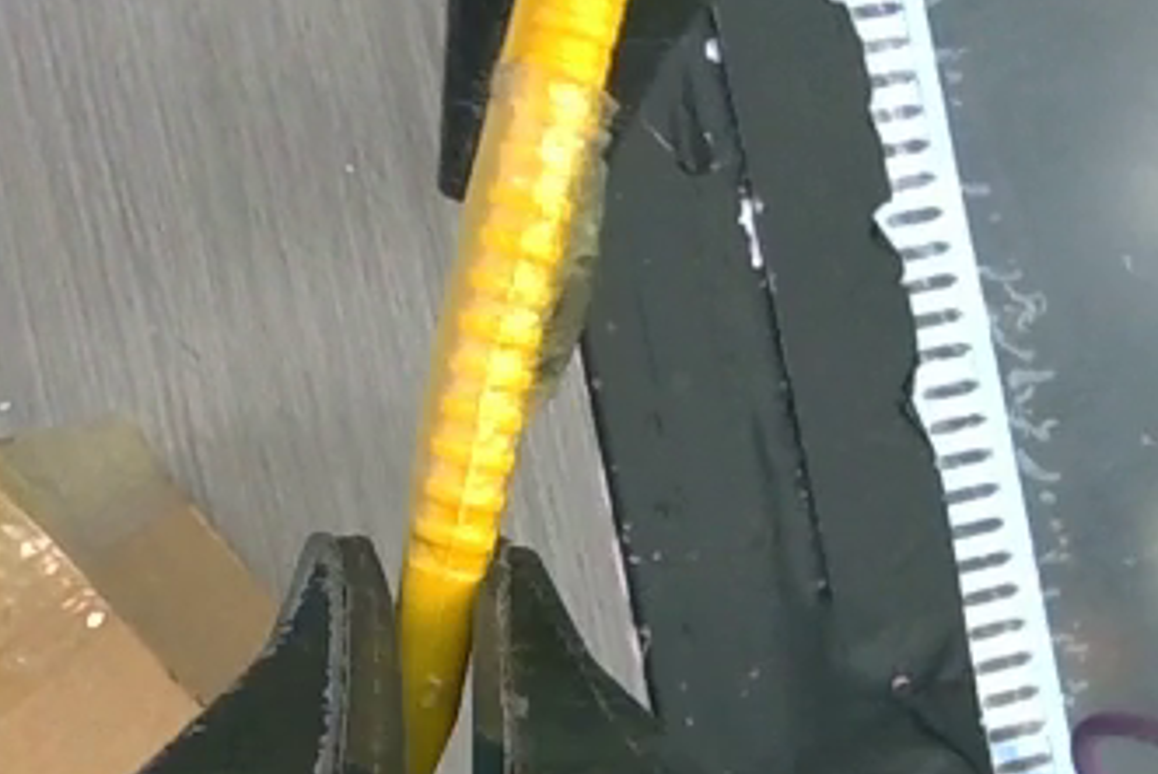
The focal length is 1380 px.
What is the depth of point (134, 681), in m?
0.23
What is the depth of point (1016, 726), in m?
0.43
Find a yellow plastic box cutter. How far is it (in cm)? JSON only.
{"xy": [547, 120], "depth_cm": 12.1}
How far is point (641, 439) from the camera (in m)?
0.42
